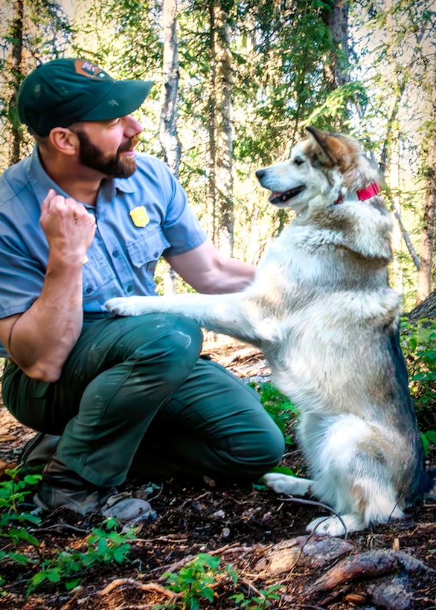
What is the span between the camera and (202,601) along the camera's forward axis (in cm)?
215

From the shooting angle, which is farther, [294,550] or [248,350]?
[248,350]

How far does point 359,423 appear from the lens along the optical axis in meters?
2.90

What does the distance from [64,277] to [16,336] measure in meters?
0.36

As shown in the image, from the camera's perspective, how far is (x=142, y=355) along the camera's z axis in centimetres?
294

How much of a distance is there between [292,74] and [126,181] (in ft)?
27.2

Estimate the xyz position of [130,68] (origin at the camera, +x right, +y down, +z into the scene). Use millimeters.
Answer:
(-1587, -4285, 11362)

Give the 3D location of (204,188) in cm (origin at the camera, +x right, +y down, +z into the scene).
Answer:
(-27, -244, 1321)

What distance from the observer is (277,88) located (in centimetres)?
1056

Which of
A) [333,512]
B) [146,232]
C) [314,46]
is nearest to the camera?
[333,512]

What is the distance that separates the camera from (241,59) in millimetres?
11570

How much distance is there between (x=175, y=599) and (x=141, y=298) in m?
1.52

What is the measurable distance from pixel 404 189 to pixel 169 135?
8061mm

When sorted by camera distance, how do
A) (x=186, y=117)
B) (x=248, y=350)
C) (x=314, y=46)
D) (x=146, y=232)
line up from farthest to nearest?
(x=186, y=117)
(x=314, y=46)
(x=248, y=350)
(x=146, y=232)

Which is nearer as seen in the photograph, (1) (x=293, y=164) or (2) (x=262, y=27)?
(1) (x=293, y=164)

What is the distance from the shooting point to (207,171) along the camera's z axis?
13243 millimetres

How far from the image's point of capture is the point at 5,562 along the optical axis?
250 cm

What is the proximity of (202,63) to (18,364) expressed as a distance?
10230mm

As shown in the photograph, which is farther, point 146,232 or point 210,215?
point 210,215

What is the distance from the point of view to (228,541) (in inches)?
110

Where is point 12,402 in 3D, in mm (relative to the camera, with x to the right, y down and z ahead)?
(-1060, 501, 3384)

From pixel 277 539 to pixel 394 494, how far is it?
0.56 meters

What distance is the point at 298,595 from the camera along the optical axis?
2179 millimetres
